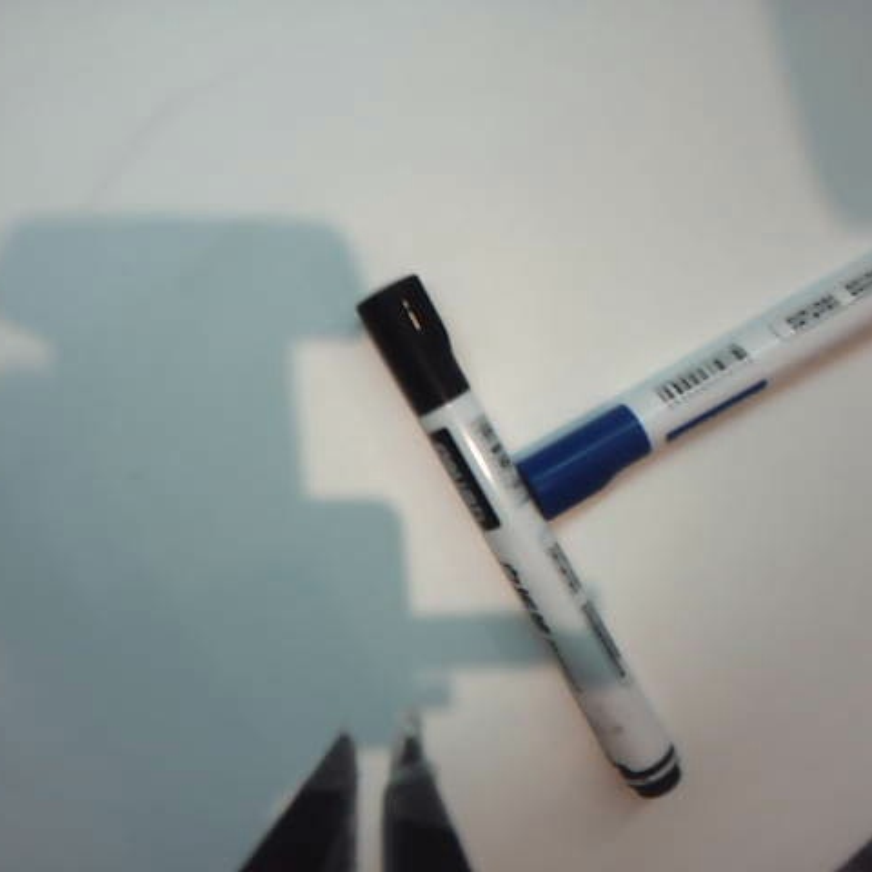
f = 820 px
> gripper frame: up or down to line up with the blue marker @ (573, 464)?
Down.
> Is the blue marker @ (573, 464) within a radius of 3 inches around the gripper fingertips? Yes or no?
No.
